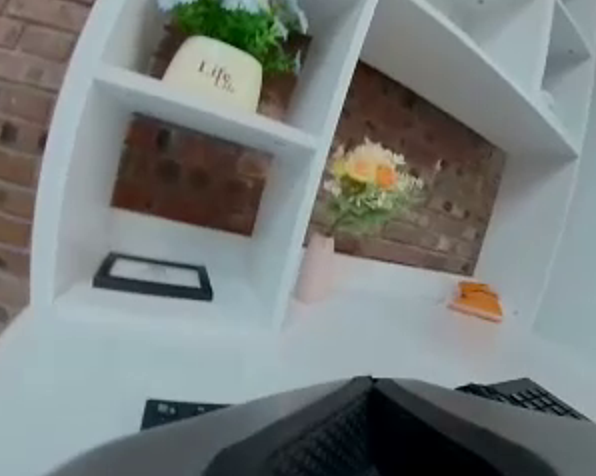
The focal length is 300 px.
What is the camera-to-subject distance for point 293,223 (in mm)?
383

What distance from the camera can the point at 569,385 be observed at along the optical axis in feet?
1.187

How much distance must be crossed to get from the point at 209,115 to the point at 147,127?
31.7 cm

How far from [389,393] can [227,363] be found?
0.264 m

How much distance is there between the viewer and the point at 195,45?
33.4cm

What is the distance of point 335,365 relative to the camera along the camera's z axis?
0.360 m

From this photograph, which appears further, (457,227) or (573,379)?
(457,227)

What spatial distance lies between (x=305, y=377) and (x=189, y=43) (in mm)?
416

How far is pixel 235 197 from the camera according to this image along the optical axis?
663 mm

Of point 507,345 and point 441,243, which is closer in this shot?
point 507,345

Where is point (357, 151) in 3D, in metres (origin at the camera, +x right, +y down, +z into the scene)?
(0.088, -0.135, 0.448)

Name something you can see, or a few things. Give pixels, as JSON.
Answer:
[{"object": "keyboard", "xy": [529, 399]}]

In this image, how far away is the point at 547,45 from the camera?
0.447 metres

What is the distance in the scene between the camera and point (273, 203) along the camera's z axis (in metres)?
0.492

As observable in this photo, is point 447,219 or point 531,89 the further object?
point 447,219

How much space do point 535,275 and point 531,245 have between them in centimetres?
9.0

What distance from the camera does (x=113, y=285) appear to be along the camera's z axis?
1.226 ft

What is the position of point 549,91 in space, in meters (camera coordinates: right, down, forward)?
(0.733, -0.461, 0.647)
